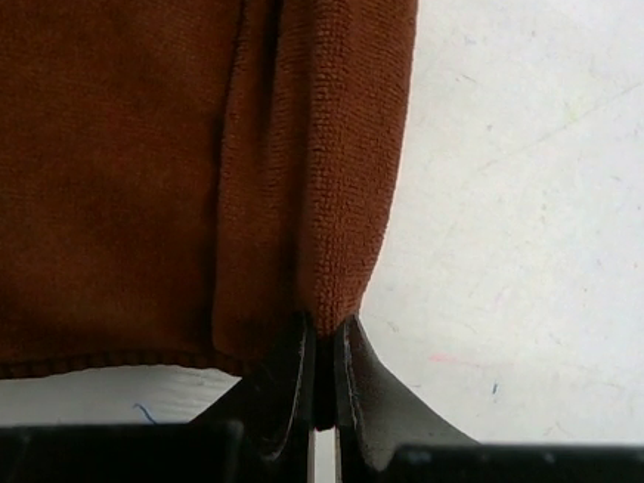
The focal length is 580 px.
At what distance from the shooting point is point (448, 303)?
0.716ft

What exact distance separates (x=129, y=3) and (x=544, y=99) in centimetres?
16.1

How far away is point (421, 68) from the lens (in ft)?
0.658

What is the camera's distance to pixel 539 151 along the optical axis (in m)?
0.234

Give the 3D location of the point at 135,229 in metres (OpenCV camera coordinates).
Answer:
(-0.049, -0.003, 0.153)

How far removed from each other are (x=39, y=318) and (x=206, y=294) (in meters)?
0.043

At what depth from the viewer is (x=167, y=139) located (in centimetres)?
15.4

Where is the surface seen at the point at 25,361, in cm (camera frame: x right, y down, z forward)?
(-7.3, 3.0, 14.3)

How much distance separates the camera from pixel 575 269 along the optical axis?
253 millimetres

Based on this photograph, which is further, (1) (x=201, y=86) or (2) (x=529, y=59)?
(2) (x=529, y=59)

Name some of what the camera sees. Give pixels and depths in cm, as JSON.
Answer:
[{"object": "rust-brown towel", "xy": [70, 118], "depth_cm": 14.3}]

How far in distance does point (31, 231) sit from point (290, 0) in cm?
8.5

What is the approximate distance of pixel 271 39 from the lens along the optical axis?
15.8 cm

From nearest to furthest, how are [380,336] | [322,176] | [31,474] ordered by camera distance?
[31,474]
[322,176]
[380,336]

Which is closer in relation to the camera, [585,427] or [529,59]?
[529,59]

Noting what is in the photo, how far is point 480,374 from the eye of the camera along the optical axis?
231 millimetres

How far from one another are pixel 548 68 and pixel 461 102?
4.9 centimetres

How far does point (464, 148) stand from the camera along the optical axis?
21.4 centimetres
